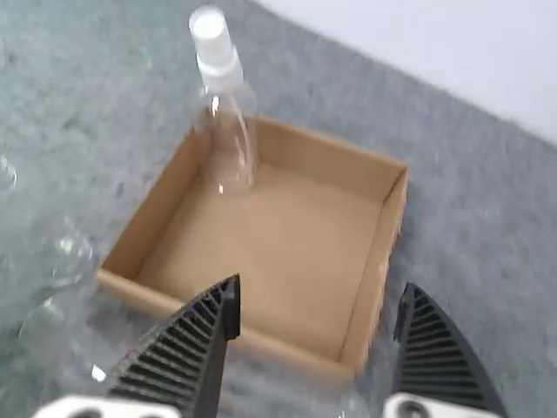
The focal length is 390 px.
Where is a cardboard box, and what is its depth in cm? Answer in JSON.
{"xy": [308, 239], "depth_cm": 30.8}
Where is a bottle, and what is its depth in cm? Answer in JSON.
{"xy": [227, 106], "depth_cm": 25.0}
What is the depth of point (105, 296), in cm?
26.8
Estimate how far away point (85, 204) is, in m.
0.307
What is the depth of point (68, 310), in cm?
26.4
